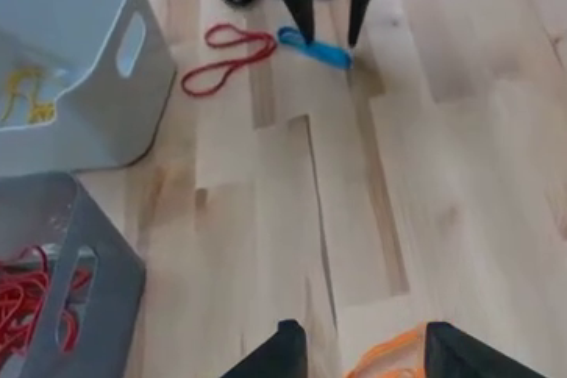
Q: Compute the distance along the gripper's forward axis from the finger tips to the white basket at (64, 24). Measure in millimeters.
A: Approximately 369 mm
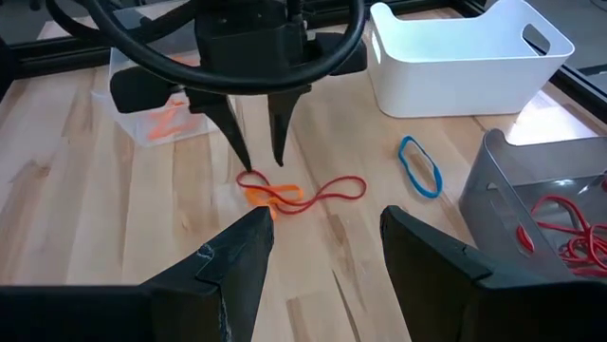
Q: Compute the distance along the gripper's forward axis from the finger tips to the white basket at (456, 66). Measure in millimeters.
A: Approximately 233 mm
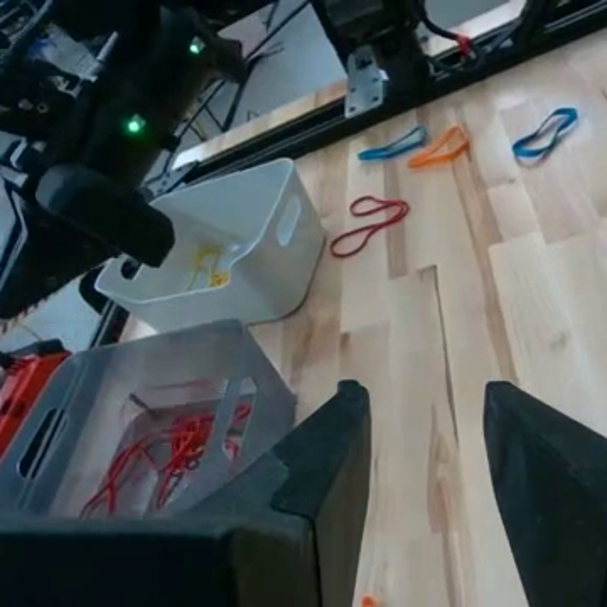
Q: Compute the distance along the gripper's forward axis from the finger tips to the white basket at (233, 272). Measure in millimeters.
A: Approximately 330 mm
